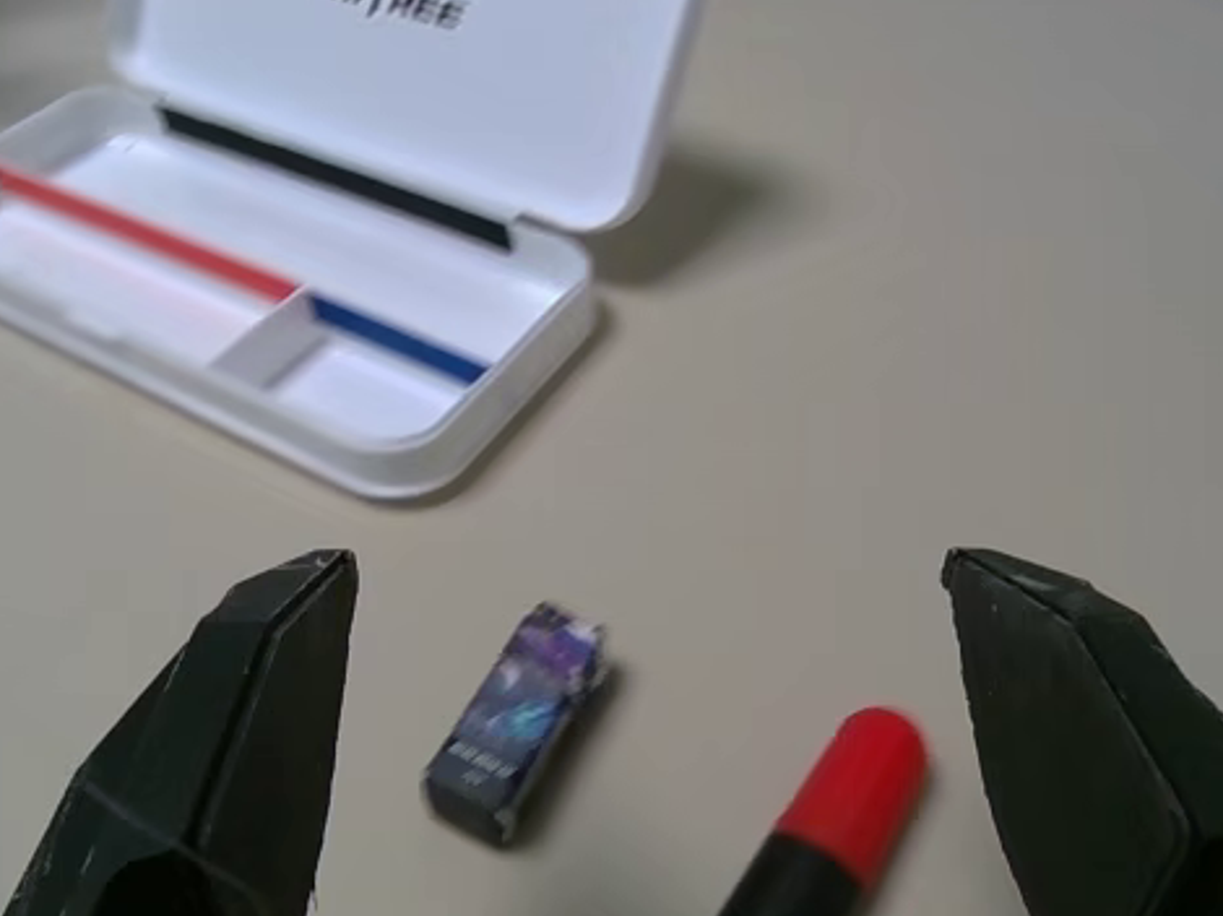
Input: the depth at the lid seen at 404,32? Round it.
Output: 27 cm
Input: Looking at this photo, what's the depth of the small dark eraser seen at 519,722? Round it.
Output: 17 cm
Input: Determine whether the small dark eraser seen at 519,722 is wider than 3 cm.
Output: No
